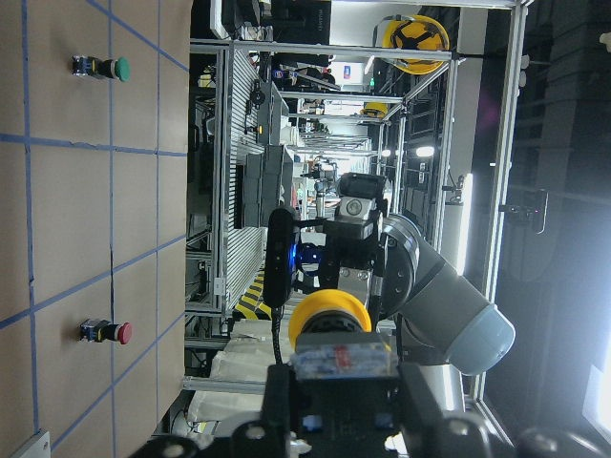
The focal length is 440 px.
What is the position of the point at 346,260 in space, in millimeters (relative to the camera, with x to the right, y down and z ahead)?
(25, 20, 294)

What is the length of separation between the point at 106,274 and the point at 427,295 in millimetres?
660

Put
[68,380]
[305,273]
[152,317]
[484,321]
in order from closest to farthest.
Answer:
[305,273], [484,321], [68,380], [152,317]

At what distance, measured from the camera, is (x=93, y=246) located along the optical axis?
800mm

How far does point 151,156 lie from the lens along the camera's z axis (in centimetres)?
104.2

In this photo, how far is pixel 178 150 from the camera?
123.4 cm

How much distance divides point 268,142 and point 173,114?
1553 millimetres

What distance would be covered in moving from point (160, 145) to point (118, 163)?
0.761 feet

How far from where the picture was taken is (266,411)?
0.388 ft

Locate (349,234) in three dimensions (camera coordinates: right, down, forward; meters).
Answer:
(0.026, 0.002, 0.274)

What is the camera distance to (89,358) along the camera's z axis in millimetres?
814

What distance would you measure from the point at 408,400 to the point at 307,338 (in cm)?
4.4

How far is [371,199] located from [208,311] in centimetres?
178.0

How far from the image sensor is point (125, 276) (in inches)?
37.26

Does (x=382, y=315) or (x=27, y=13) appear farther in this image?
(x=27, y=13)

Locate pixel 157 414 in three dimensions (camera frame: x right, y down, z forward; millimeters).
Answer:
(-407, 496, 1192)

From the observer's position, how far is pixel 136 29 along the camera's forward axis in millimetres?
923

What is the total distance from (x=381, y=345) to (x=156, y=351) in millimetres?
1131

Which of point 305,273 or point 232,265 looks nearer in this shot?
point 305,273

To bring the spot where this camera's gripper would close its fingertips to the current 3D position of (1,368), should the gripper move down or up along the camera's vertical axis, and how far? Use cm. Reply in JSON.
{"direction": "down", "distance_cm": 12.6}

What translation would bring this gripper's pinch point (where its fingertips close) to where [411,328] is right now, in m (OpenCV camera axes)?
(0.102, 0.050, 0.326)

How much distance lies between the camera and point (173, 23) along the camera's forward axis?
1.130 m

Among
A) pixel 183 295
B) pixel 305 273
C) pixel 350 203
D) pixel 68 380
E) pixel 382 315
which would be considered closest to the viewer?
pixel 350 203

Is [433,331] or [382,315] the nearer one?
[382,315]

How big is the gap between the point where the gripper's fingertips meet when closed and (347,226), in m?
0.124

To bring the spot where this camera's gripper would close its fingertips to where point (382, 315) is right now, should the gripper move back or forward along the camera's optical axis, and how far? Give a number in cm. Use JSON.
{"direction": "forward", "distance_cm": 17.9}

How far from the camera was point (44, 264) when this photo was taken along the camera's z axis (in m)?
0.662
